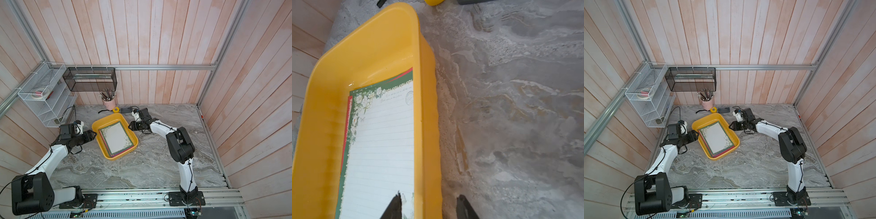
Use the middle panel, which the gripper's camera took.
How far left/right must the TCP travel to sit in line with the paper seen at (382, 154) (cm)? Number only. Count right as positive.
-7

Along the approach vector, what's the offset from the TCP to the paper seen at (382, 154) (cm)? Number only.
12

